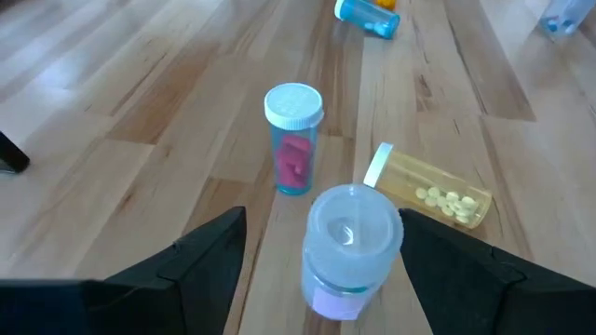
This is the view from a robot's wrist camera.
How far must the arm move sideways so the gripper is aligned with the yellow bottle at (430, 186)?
right: 6.3 centimeters
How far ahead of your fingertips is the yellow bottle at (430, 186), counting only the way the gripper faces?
6.0 centimeters
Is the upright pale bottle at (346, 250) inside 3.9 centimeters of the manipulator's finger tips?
yes
